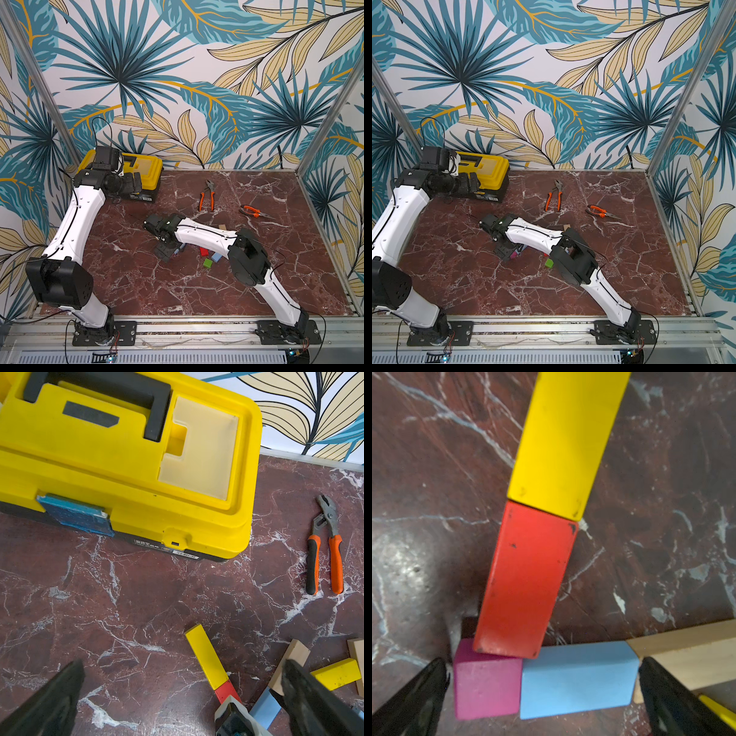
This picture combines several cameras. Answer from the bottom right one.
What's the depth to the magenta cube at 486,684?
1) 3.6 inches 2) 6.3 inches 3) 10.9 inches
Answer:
1) 3.6 inches
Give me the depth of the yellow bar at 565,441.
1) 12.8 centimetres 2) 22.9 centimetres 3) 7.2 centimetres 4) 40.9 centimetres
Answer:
3) 7.2 centimetres
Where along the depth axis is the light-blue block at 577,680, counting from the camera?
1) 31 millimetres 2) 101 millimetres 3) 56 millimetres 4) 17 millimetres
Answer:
2) 101 millimetres
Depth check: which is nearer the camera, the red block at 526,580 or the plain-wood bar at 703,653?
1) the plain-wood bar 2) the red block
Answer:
2) the red block
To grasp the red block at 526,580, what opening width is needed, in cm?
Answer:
2.9 centimetres
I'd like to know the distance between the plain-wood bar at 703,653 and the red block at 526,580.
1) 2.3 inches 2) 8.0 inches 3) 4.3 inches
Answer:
3) 4.3 inches
